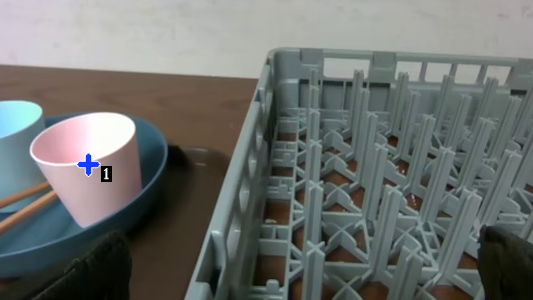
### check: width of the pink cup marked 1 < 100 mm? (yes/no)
yes

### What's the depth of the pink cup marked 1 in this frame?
approx. 254 mm

